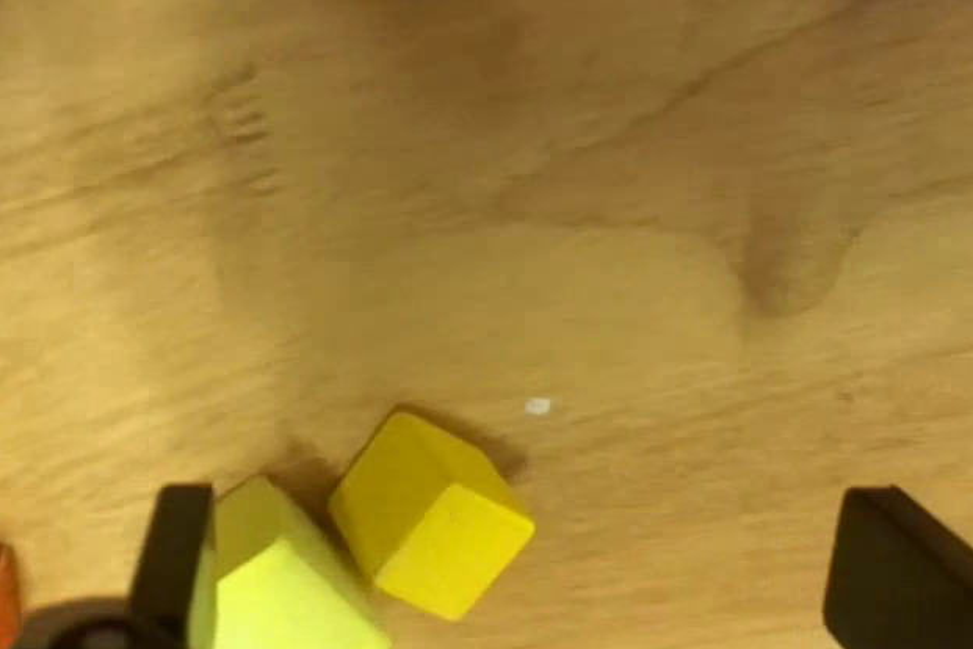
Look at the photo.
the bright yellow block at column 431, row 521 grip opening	4 centimeters
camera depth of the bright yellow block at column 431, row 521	21 centimeters
